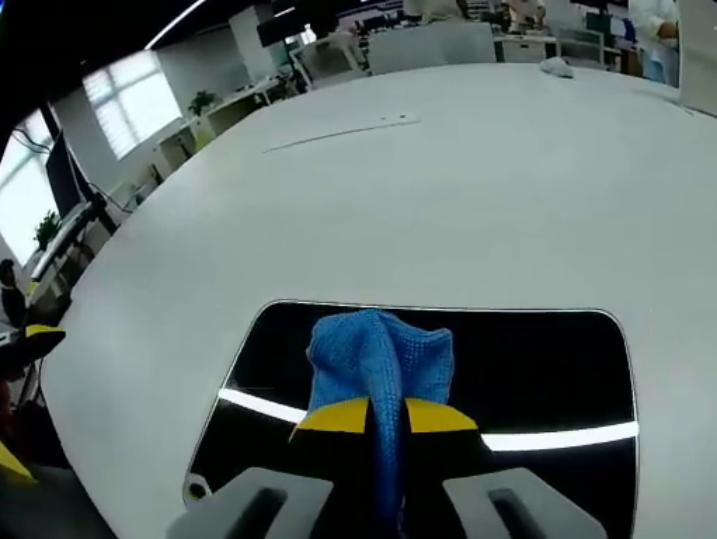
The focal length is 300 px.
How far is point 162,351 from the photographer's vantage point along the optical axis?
212 mm

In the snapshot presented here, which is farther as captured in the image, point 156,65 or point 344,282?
point 156,65

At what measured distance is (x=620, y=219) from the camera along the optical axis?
167 mm

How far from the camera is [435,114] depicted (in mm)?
406

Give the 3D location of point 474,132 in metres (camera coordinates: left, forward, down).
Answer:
(-0.147, 0.328, -0.176)

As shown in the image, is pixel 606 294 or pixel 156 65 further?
pixel 156 65

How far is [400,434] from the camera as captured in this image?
90 millimetres

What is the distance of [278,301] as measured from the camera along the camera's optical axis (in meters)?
0.206

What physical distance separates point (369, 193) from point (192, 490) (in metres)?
0.286

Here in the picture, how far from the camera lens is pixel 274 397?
0.500 ft

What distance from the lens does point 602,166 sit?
21.8 cm

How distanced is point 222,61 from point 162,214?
5.907m

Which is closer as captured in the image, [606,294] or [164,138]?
[606,294]

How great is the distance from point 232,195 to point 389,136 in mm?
240

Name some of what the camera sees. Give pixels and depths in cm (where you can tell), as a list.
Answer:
- mirror (538, 376)
- blue cloth (379, 357): 11.3 cm
- desk (467, 180): 25.4 cm

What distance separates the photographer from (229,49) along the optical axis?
422.9cm

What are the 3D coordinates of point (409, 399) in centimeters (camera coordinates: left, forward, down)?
(-1.9, 10.4, 5.0)

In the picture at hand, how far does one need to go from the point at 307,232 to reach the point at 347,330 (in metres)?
0.155
